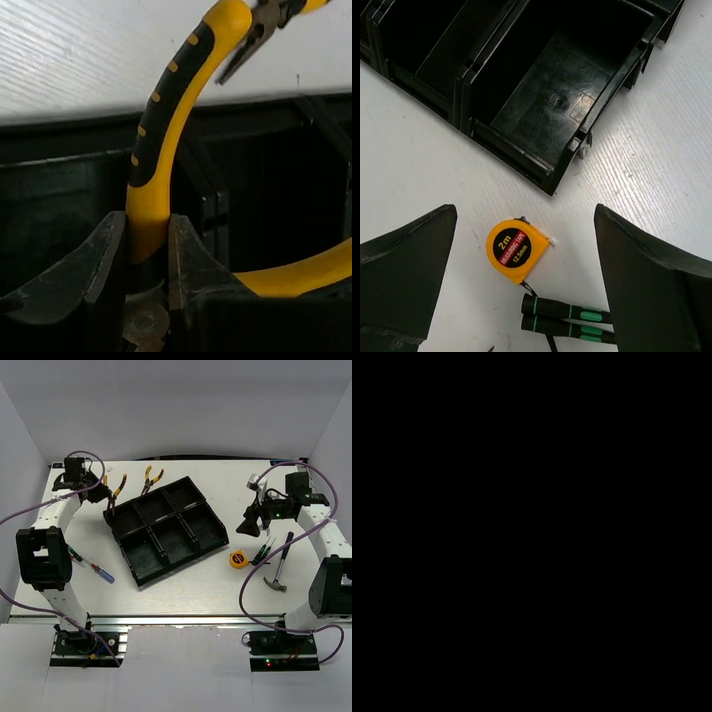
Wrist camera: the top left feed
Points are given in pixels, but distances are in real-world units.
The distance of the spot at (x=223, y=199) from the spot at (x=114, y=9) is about 13 centimeters.
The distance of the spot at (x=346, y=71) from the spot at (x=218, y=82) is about 15 centimeters.
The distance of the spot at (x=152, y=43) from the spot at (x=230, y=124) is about 7 centimeters.
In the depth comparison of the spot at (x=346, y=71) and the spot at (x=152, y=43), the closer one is the spot at (x=152, y=43).
